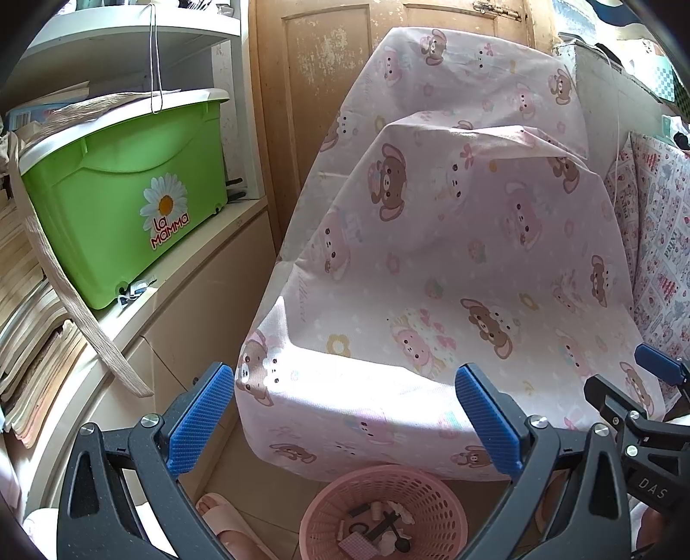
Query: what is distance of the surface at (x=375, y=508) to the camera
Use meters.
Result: 0.418
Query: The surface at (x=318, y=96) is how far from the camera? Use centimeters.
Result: 56.4
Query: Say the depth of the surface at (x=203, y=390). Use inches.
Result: 3.2
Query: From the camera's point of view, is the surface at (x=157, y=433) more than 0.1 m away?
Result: no
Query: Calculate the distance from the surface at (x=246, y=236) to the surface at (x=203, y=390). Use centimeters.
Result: 52.9
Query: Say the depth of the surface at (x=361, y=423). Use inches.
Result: 8.3
